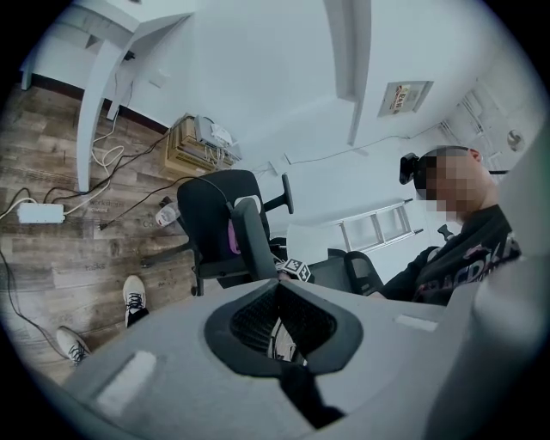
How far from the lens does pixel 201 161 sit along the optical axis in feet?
2.622

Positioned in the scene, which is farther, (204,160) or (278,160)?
(278,160)

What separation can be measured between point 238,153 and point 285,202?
58.6 centimetres

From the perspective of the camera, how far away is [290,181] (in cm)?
156.1

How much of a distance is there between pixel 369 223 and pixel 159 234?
6.025ft

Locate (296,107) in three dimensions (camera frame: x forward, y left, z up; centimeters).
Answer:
(84.9, -15.1, 85.8)

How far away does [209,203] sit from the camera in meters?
0.400

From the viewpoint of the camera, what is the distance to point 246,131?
37.76 inches

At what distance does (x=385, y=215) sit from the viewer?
124.4cm

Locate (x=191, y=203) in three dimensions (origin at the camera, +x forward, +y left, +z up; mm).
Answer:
(339, 250, 38)

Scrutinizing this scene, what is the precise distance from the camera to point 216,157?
827mm

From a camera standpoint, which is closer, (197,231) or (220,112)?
(197,231)

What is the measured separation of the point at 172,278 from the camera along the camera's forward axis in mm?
591

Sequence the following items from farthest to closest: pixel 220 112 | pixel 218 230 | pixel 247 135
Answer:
pixel 247 135 → pixel 220 112 → pixel 218 230

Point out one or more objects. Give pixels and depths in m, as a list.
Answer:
- ladder [375,228]: 1.232 m

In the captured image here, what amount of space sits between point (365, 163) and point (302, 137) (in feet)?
2.712

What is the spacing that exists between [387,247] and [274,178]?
5.072 ft

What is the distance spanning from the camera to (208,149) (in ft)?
2.432
